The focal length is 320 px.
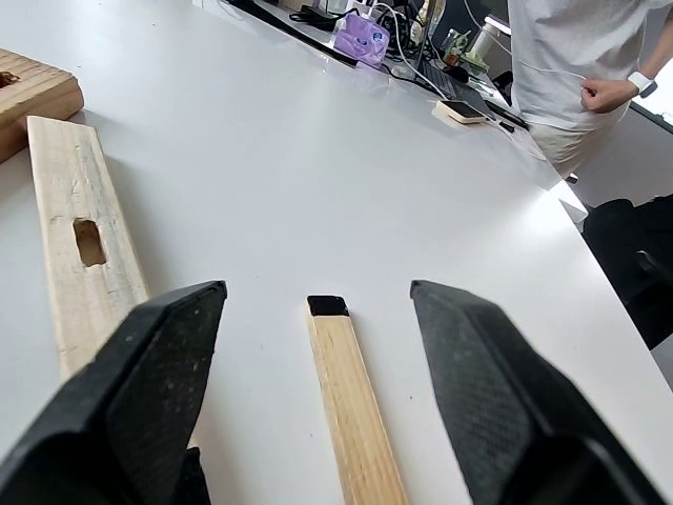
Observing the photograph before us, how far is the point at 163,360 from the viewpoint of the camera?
65 mm

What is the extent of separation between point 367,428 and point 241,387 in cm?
5.6

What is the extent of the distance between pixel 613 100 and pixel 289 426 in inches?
49.55

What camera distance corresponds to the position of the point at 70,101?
0.201 metres

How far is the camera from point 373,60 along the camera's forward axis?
2.120 ft

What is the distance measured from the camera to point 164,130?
237 millimetres

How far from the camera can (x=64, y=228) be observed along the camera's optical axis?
0.450ft

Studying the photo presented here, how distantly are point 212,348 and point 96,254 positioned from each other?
0.089 meters

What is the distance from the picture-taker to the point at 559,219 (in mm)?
450

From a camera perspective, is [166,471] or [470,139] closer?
[166,471]

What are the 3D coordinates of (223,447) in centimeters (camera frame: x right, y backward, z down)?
(-4.0, -11.9, 6.6)

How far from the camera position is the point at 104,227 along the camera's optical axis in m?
0.146

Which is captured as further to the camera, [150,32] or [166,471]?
[150,32]

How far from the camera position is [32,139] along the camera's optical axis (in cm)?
16.2

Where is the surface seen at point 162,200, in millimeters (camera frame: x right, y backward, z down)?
(-100, -190, -42)

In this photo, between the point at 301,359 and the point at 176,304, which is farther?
the point at 301,359

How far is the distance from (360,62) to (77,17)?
47.7cm

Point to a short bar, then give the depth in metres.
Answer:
[352,411], 0.137 metres
